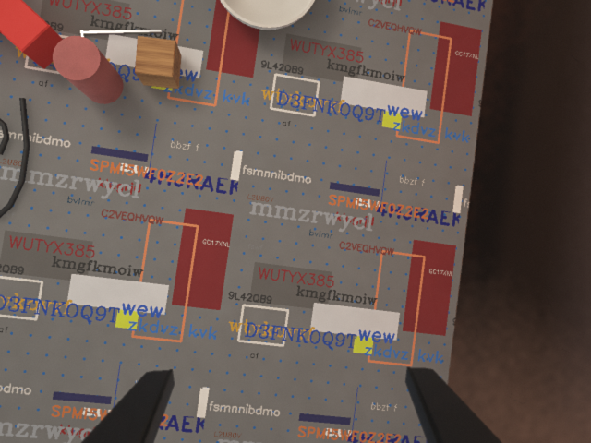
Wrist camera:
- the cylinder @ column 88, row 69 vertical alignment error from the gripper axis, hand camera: Up: 7.6 cm
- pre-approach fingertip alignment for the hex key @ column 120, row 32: Left: 17.6 cm, up: 11.2 cm
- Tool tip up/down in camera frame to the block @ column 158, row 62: Up
